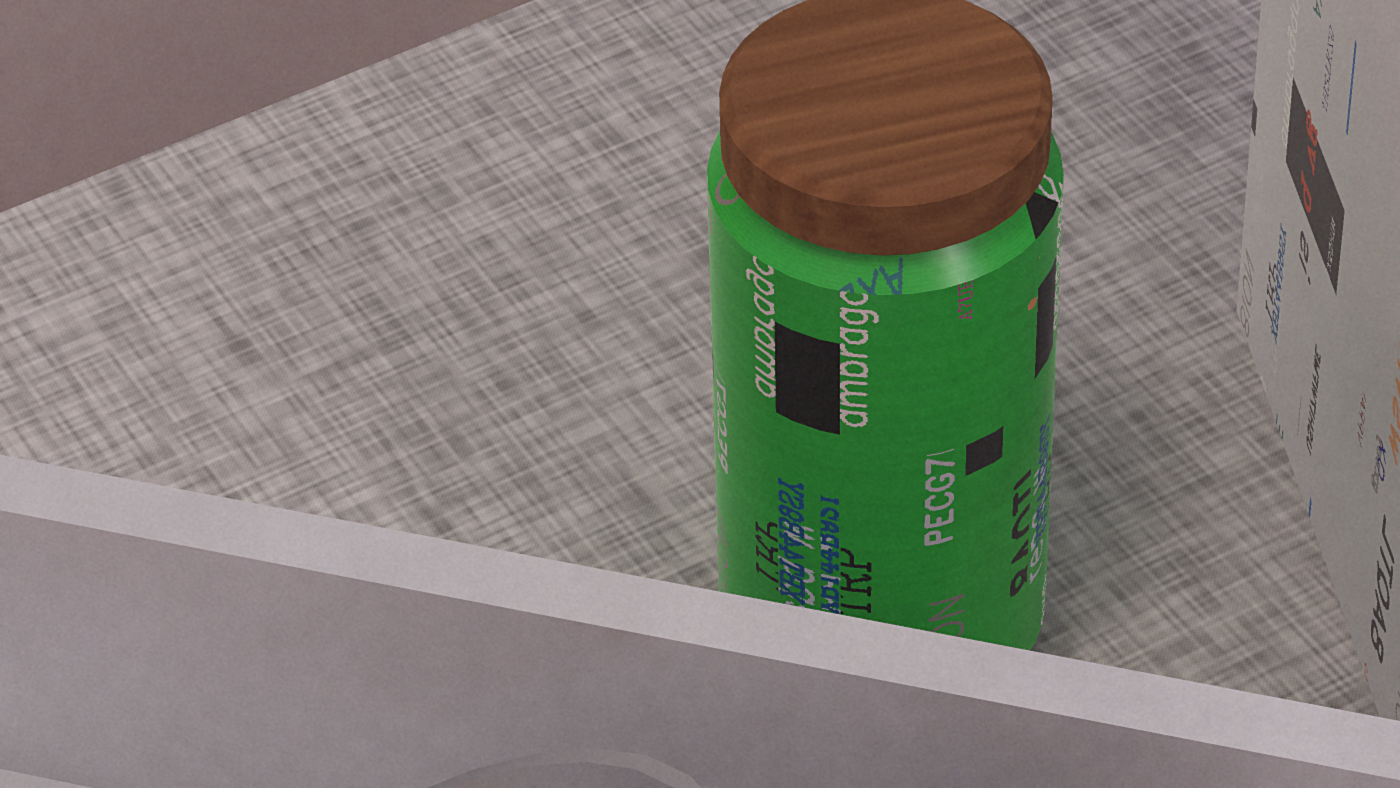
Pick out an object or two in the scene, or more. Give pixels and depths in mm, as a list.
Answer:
- jar (886, 316): 813 mm

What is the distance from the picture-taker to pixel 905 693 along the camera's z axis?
0.802 meters

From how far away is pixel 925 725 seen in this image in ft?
2.644

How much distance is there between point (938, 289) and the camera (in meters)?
0.810

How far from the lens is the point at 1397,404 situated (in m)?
0.847

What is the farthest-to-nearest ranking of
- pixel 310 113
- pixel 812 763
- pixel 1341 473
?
pixel 310 113, pixel 1341 473, pixel 812 763

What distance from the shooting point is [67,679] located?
2.828 ft

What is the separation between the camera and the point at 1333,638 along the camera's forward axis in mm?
906

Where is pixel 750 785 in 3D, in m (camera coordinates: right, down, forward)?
(0.009, 0.068, 0.830)

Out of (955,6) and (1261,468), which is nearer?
(955,6)

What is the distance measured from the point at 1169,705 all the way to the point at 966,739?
0.035 metres

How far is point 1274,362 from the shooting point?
941mm

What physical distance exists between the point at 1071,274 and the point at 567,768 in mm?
235

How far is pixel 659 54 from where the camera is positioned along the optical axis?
1031 millimetres

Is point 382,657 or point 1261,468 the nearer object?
point 382,657

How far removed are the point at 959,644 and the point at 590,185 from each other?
224 mm

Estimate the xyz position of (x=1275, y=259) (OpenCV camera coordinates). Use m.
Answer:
(0.112, -0.026, 0.928)

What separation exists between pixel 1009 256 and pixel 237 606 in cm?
14.8
